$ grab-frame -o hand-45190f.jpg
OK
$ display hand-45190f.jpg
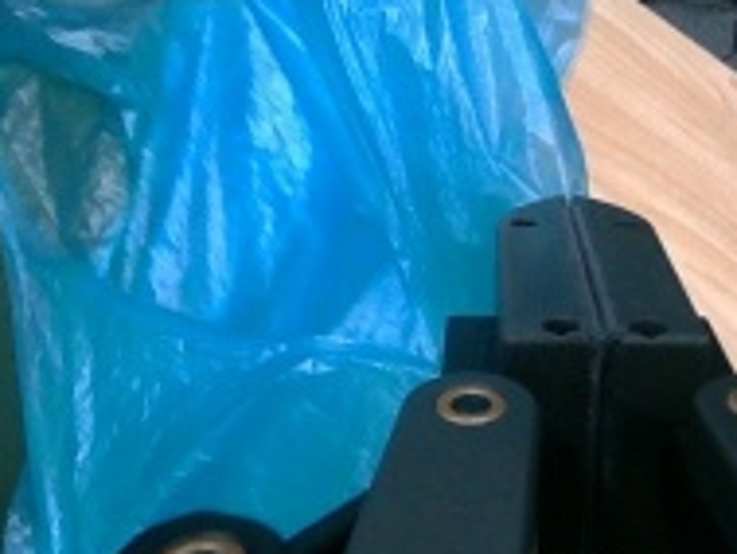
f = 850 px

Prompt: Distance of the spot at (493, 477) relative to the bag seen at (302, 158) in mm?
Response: 89 mm

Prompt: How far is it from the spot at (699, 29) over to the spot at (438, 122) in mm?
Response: 1560 mm

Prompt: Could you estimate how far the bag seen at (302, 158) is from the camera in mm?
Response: 142 mm

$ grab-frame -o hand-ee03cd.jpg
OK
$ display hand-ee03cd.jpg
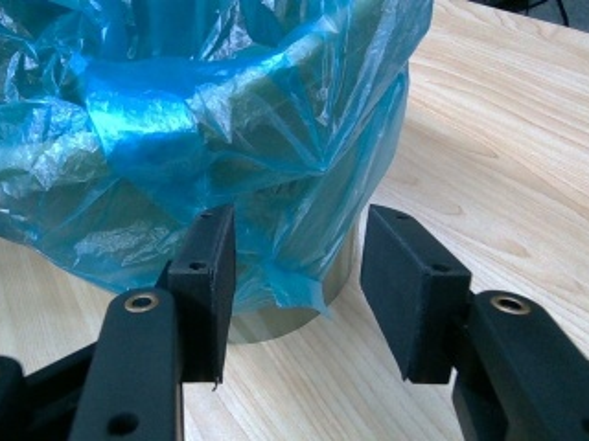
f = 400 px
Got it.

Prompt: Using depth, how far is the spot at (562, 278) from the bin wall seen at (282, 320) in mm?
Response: 176 mm

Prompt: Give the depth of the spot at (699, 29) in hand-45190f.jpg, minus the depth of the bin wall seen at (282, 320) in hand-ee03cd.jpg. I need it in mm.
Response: 1241 mm

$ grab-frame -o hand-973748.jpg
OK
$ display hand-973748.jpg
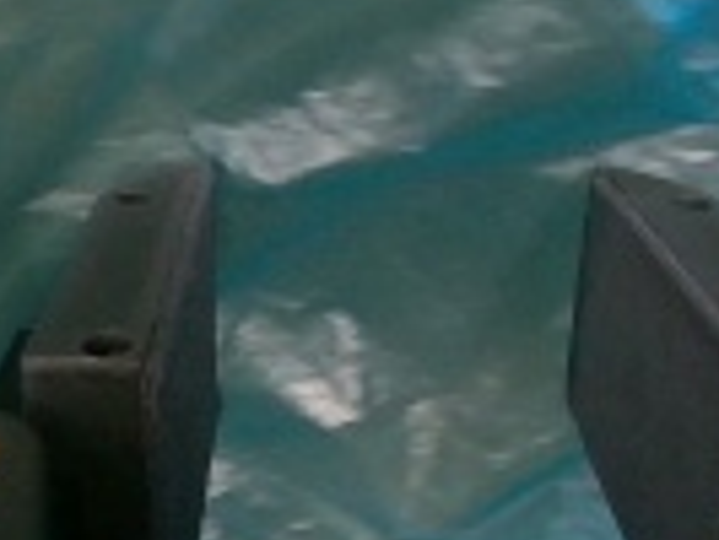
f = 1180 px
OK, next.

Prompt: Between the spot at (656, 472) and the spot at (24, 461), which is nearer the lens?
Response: The spot at (24, 461)

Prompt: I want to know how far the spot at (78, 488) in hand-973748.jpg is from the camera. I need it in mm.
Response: 75 mm

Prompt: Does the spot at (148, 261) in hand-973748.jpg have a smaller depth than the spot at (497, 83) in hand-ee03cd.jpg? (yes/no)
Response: Yes

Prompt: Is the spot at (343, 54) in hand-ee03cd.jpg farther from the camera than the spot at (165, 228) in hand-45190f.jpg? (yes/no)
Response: No

